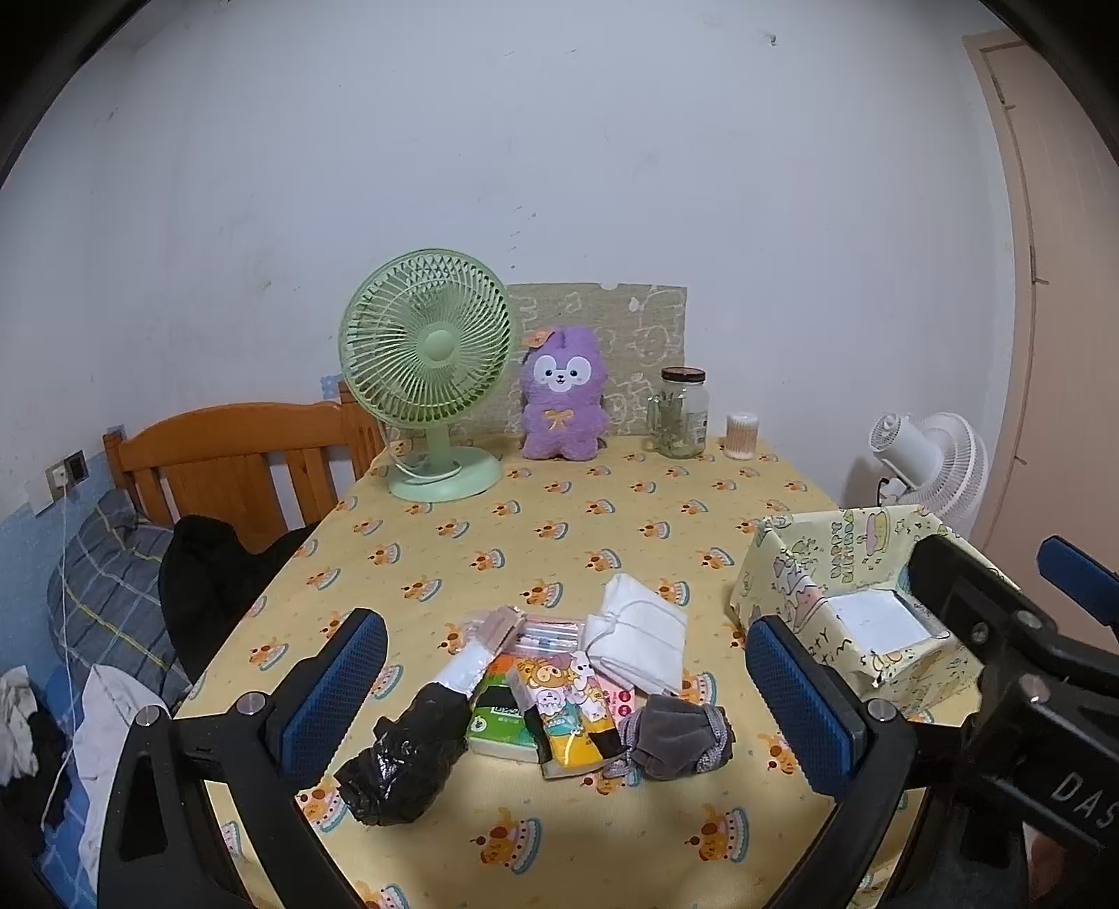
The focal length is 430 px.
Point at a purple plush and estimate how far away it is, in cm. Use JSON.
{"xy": [565, 370], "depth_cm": 65.3}
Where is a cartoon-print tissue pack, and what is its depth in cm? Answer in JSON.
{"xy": [561, 686], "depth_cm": 22.8}
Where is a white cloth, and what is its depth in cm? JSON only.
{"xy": [635, 635], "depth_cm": 27.7}
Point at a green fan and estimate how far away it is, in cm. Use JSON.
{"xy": [425, 335], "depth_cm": 42.9}
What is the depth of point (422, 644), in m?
0.322
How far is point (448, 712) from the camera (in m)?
0.227
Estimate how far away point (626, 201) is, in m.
0.607
